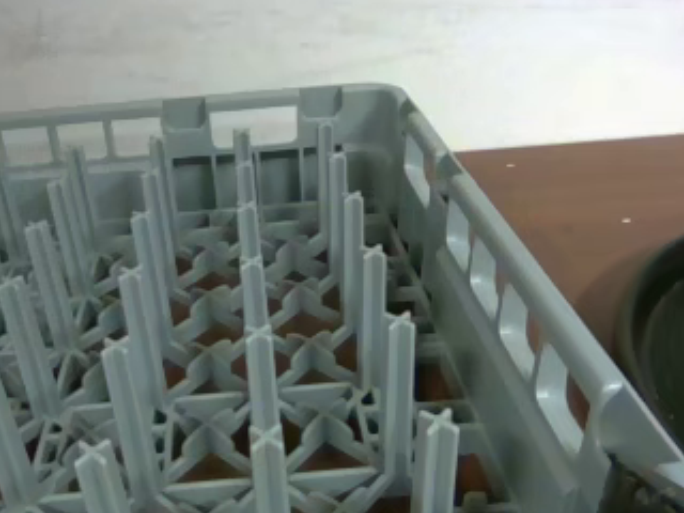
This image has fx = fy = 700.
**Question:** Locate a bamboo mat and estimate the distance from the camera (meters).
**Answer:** I can't tell, because I don't see any bamboo mat.

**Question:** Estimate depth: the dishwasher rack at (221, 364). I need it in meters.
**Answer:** About 0.352 m.

